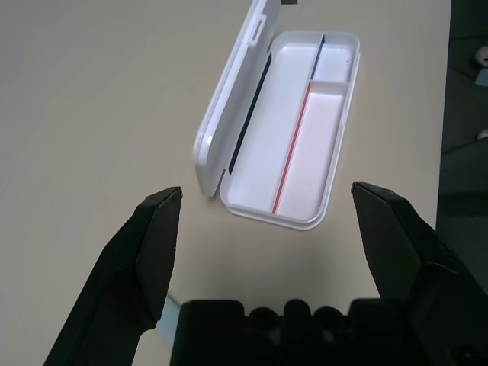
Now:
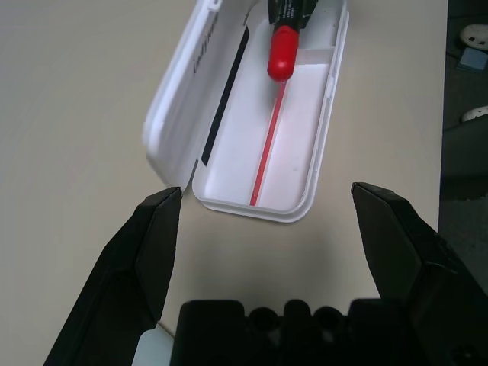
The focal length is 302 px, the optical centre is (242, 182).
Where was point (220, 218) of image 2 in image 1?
[245, 223]
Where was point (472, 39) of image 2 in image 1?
[486, 60]
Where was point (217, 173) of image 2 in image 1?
[241, 182]
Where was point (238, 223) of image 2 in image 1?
[260, 228]
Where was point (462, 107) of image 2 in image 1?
[478, 125]
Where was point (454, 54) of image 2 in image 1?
[469, 74]
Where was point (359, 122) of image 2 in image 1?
[368, 145]
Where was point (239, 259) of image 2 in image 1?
[260, 259]
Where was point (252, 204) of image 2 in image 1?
[273, 212]
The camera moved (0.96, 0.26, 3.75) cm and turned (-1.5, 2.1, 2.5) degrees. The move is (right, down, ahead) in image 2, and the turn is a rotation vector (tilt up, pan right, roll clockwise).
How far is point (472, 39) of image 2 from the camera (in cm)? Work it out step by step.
Match in image 1: (486, 60)
Lens distortion: small
Corrected for the turn = (486, 60) rotated by (1.5, -2.1, -2.5) degrees = (465, 44)
Parallax in x = 465 - 472 = -7 px, too small to triangulate
Depth by eye ~ 102.5 cm
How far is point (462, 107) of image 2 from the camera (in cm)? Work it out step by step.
Match in image 1: (478, 125)
Lens distortion: small
Corrected for the turn = (478, 125) rotated by (1.5, -2.1, -2.5) degrees = (459, 109)
Parallax in x = 459 - 462 = -3 px, too small to triangulate
Depth by eye ~ 100.1 cm
